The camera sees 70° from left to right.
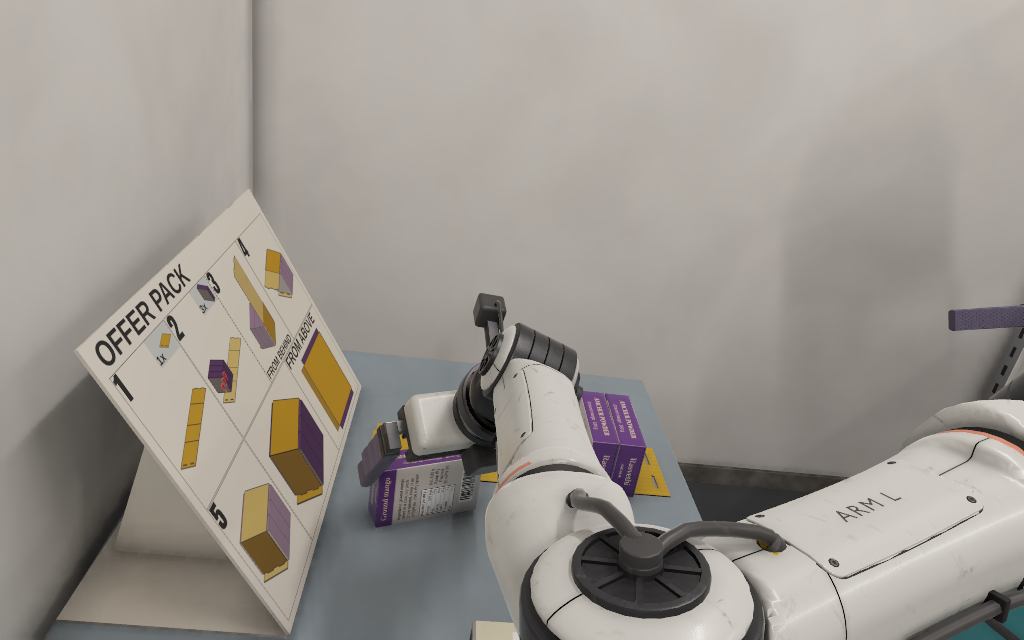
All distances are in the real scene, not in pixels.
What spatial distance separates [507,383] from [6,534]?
1.289 feet

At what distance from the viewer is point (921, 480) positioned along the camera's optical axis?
34.4 centimetres

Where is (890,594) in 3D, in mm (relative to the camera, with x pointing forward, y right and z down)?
(291, 149, 108)

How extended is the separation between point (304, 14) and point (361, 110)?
150 millimetres

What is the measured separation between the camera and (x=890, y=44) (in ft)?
3.646

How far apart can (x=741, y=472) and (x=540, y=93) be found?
82.2 cm

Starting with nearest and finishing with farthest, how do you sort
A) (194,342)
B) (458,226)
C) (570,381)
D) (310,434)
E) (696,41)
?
(570,381) < (194,342) < (310,434) < (696,41) < (458,226)

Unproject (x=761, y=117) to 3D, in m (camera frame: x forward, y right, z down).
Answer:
(1.148, 0.388, -0.315)

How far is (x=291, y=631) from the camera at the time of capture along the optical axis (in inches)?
25.40

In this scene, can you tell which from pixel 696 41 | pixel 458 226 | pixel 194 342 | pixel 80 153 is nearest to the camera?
pixel 80 153

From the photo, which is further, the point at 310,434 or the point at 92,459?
the point at 310,434

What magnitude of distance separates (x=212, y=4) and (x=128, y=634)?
688mm

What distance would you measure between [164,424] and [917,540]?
515 millimetres

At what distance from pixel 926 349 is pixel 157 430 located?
129.3 cm

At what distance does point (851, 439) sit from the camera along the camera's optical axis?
1.425m

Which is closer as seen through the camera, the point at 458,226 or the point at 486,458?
the point at 486,458

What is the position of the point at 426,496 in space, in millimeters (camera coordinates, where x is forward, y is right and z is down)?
(786, -91, 188)

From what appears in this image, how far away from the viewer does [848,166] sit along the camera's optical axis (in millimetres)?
1190

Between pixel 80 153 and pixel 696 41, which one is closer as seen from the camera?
pixel 80 153

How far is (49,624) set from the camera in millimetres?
631

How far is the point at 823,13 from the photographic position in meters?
1.087

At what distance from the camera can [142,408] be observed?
557mm

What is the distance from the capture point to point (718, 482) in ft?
4.735
